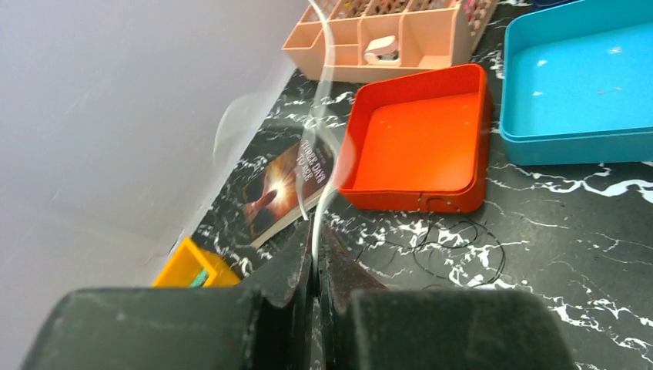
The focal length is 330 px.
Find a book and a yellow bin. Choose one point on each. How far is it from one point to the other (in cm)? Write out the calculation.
Book: at (270, 208), depth ≈ 57.2 cm
Yellow bin: at (178, 274), depth ≈ 56.0 cm
Gap in the image plane ≈ 19.0 cm
Depth gap = 57.2 - 56.0 = 1.2 cm
Distance = sqrt(gap in the image plane^2 + depth gap^2) = sqrt(19.0^2 + 1.2^2) = 19.0 cm
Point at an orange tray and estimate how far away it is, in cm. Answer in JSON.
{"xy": [411, 167], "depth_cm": 46.8}
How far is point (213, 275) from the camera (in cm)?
48.0
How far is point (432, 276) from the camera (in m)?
0.391
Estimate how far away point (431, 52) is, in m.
0.534
